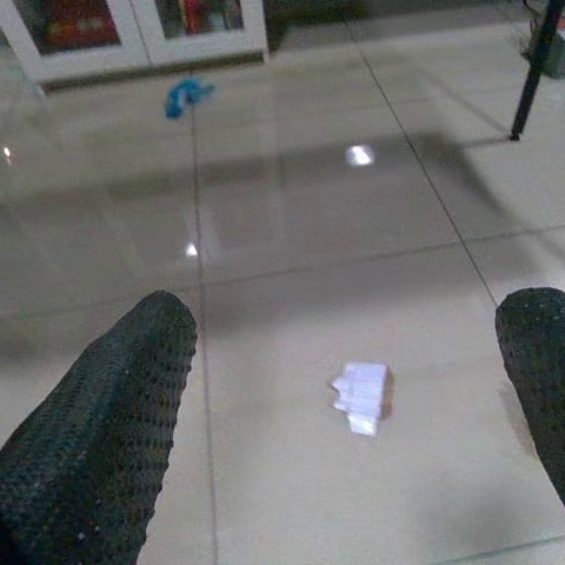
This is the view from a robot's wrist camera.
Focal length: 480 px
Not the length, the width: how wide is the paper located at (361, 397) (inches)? 3.0 inches
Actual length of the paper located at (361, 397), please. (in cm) 11.4 centimetres
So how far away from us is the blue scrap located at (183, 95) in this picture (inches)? 52.0 inches
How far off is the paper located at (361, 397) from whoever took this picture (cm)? 76.1 centimetres
